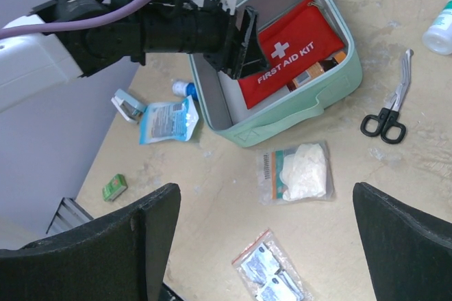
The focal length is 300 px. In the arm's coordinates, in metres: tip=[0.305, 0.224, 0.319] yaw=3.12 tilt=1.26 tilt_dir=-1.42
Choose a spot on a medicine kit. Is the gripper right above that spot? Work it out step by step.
Medicine kit: pixel (244, 124)
Going straight down, the gripper lands at: (370, 230)
Gap right in the image ≈ -0.155 m
Gap up in the image ≈ 0.157 m
Image right, in the arm's axes = (cos(yaw), sin(yaw)) = (cos(3.12), sin(3.12)) = (-1.000, 0.022)
Image up, in the arm's axes = (-sin(yaw), cos(yaw)) = (-0.022, -1.000)
Move = gap right * image right + gap up * image up = -0.155 * (-1.000, 0.022) + 0.157 * (-0.022, -1.000) = (0.152, -0.160) m
Goal = tip + move = (0.305, 0.224) + (0.152, -0.160) = (0.457, 0.064) m
Length of the move = sqrt(0.152^2 + (-0.160)^2) = 0.221 m
Lined up (within 0.02 m)? 0.221 >= 0.02, so no
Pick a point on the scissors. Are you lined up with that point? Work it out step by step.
Scissors: pixel (387, 118)
Going straight down, the gripper lands at: (370, 230)
Gap right in the image ≈ 0.043 m
Gap up in the image ≈ 0.157 m
Image right, in the arm's axes = (cos(yaw), sin(yaw)) = (cos(3.12), sin(3.12)) = (-1.000, 0.022)
Image up, in the arm's axes = (-sin(yaw), cos(yaw)) = (-0.022, -1.000)
Move = gap right * image right + gap up * image up = 0.043 * (-1.000, 0.022) + 0.157 * (-0.022, -1.000) = (-0.046, -0.156) m
Goal = tip + move = (0.305, 0.224) + (-0.046, -0.156) = (0.259, 0.068) m
Length of the move = sqrt((-0.046)^2 + (-0.156)^2) = 0.163 m
Lined up (within 0.02 m)? 0.163 >= 0.02, so no
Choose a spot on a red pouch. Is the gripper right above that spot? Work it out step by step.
Red pouch: pixel (300, 41)
Going straight down, the gripper lands at: (370, 230)
Gap right in the image ≈ -0.074 m
Gap up in the image ≈ 0.309 m
Image right, in the arm's axes = (cos(yaw), sin(yaw)) = (cos(3.12), sin(3.12)) = (-1.000, 0.022)
Image up, in the arm's axes = (-sin(yaw), cos(yaw)) = (-0.022, -1.000)
Move = gap right * image right + gap up * image up = -0.074 * (-1.000, 0.022) + 0.309 * (-0.022, -1.000) = (0.067, -0.311) m
Goal = tip + move = (0.305, 0.224) + (0.067, -0.311) = (0.372, -0.087) m
Length of the move = sqrt(0.067^2 + (-0.311)^2) = 0.318 m
Lined up (within 0.02 m)? 0.318 >= 0.02, so no
